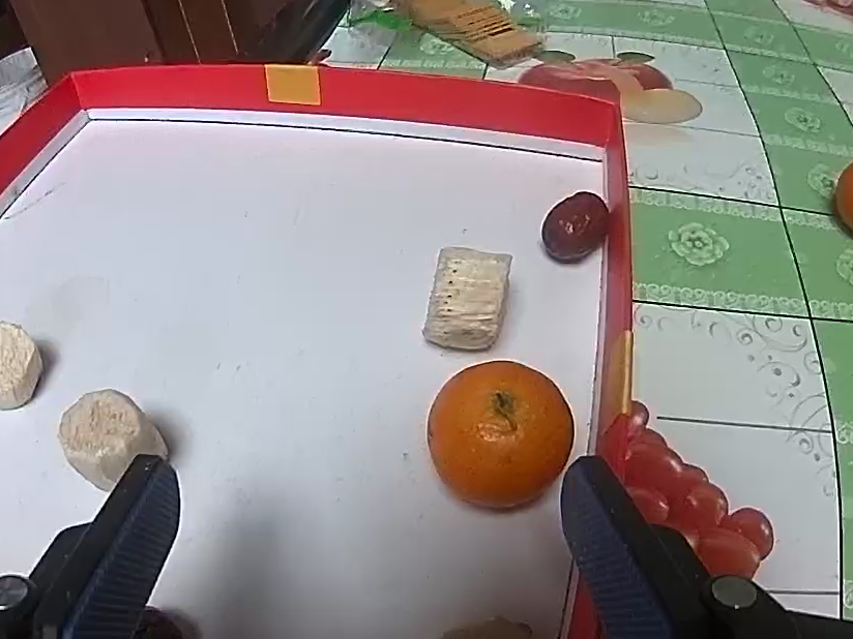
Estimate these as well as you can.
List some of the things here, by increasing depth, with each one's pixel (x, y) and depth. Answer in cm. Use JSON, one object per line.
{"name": "orange fruit", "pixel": [500, 432], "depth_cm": 13.5}
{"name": "beige dried piece", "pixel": [100, 434], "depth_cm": 14.4}
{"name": "beige dried piece", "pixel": [468, 296], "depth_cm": 16.8}
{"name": "red date", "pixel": [576, 226], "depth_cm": 19.6}

